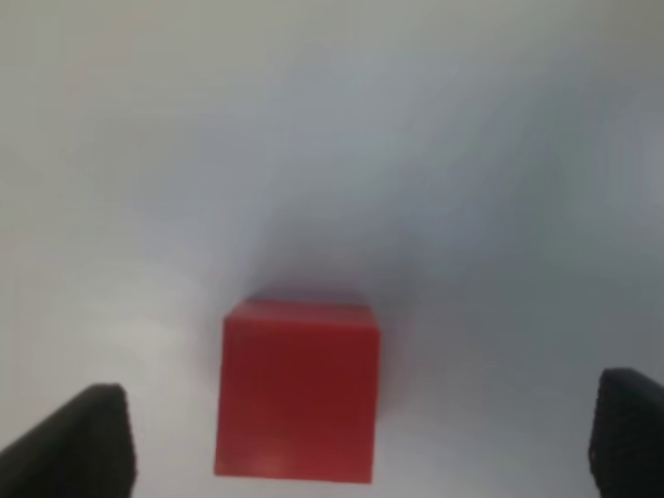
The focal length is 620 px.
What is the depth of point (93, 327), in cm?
18.9
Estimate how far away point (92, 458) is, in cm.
10.3
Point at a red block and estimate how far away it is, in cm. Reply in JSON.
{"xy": [298, 396], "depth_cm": 15.3}
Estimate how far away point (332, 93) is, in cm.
19.0
